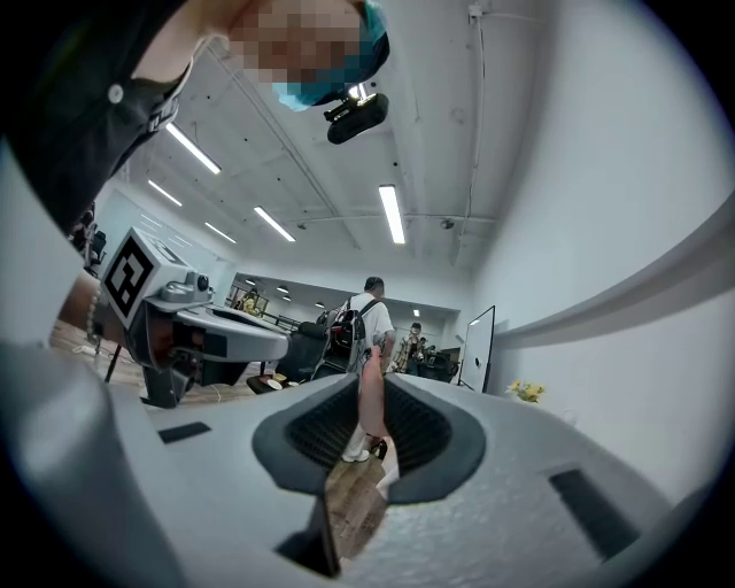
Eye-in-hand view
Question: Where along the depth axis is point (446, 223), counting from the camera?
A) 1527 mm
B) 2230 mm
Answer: B

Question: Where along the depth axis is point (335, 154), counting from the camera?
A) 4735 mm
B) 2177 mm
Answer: B

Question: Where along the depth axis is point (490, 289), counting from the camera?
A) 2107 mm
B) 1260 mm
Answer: A

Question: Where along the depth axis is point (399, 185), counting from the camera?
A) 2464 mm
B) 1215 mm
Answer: A

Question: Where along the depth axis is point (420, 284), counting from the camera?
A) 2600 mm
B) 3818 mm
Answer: B

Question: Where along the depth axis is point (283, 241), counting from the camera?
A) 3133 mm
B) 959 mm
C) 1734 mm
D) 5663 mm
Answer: D

